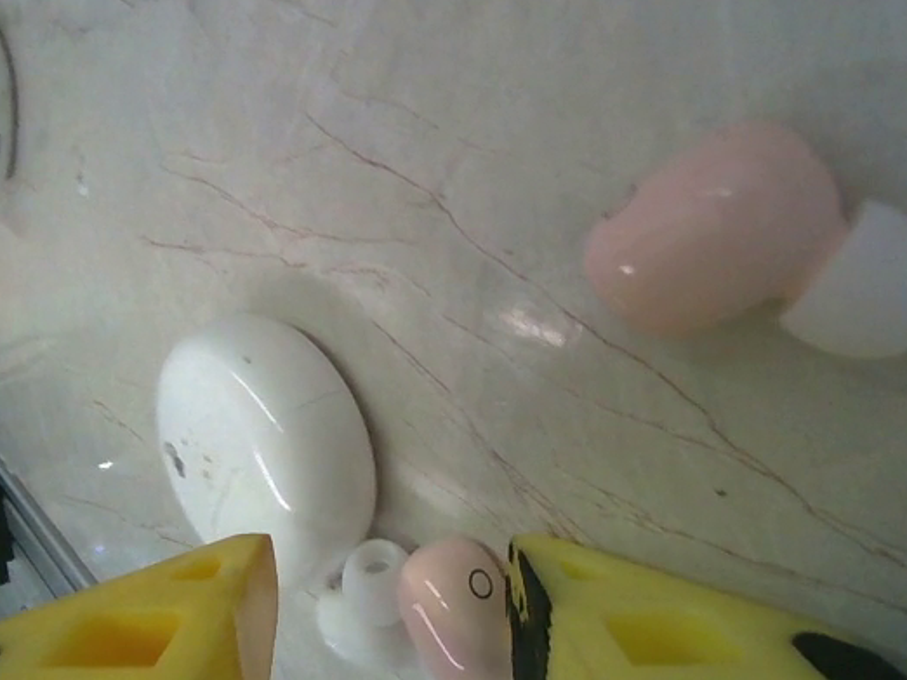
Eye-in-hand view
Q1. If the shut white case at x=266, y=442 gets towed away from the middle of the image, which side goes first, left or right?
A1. Left

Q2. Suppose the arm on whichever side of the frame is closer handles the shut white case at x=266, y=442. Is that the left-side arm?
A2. Yes

